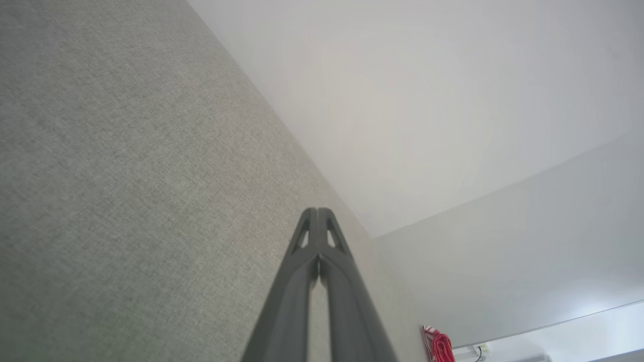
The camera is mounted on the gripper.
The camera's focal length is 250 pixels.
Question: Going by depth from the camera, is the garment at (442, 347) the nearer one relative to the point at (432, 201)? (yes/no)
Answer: Yes

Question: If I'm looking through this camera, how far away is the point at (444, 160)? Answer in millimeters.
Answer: 646 millimeters

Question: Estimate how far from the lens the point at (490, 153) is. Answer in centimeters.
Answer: 62.0 centimeters

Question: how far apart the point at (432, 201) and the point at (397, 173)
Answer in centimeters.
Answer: 14.6 centimeters

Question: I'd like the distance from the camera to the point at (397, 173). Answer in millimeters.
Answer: 687 millimeters

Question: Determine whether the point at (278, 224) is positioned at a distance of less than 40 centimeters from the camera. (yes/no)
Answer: Yes

